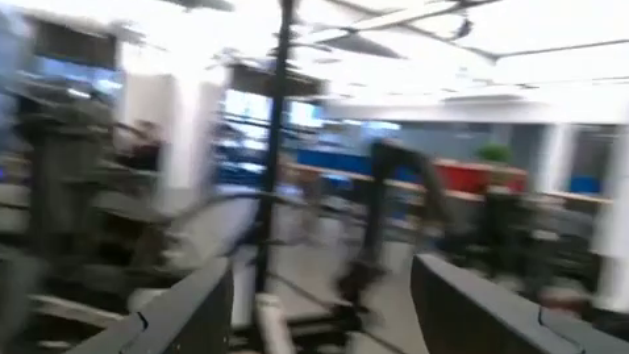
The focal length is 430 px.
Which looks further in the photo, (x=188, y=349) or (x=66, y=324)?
(x=66, y=324)

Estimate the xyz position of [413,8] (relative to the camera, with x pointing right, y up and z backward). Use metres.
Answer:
(0.872, 1.494, -3.928)

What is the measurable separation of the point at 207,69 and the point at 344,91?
1.51m

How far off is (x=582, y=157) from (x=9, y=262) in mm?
5363

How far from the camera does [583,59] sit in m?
4.55

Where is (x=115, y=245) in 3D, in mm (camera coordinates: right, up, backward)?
(-147, -51, -301)

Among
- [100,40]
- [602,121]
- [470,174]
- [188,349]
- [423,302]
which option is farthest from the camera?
[602,121]

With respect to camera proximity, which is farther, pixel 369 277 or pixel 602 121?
pixel 602 121

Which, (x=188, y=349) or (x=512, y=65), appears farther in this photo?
(x=512, y=65)

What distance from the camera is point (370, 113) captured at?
15.954 ft

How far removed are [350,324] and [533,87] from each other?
4.62 metres

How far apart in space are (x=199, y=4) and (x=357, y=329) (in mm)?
4075

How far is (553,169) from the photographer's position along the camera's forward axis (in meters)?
4.83

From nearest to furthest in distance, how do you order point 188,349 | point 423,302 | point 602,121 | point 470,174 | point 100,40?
point 188,349 → point 423,302 → point 470,174 → point 100,40 → point 602,121

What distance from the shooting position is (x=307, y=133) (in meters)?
4.84

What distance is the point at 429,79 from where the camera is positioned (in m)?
4.85

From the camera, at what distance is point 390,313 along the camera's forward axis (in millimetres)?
3348

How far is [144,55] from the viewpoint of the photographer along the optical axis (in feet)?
14.15

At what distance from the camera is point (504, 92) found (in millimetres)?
4799

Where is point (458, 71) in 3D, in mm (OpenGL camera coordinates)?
(1554, 1141, -4823)

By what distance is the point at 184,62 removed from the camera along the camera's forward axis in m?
4.45

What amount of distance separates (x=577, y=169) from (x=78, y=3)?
532.5 centimetres

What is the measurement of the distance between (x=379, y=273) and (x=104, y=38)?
13.913 ft
